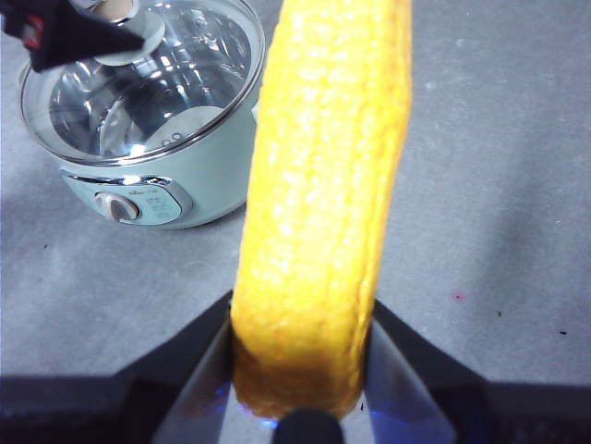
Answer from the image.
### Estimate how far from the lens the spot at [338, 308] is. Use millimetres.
roughly 114 millimetres

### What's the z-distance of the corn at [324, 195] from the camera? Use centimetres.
roughly 10.9 centimetres

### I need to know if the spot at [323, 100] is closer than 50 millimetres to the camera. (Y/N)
N

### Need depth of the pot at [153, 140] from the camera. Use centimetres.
roughly 51.8 centimetres

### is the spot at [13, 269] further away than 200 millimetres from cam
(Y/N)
Y

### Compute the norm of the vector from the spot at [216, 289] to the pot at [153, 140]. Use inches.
roughly 8.5 inches

